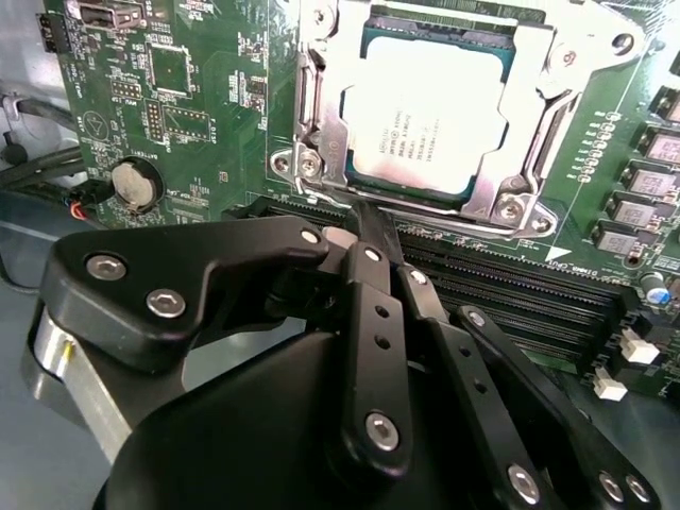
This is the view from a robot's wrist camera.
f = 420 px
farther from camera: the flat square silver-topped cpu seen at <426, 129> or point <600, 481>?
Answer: flat square silver-topped cpu seen at <426, 129>
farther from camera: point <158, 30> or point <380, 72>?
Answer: point <158, 30>
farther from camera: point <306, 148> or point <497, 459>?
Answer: point <306, 148>
